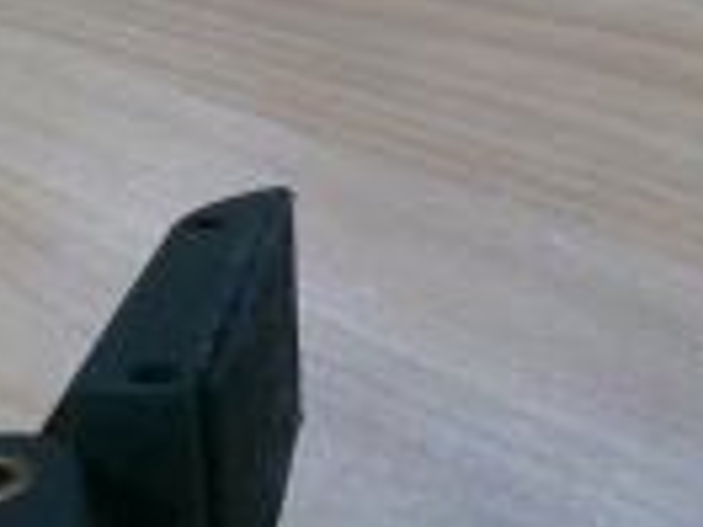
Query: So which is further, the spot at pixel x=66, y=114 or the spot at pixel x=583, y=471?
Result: The spot at pixel x=66, y=114
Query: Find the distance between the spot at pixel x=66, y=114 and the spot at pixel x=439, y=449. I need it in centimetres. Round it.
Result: 8 centimeters
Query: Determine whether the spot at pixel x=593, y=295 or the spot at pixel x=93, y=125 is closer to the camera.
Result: The spot at pixel x=593, y=295
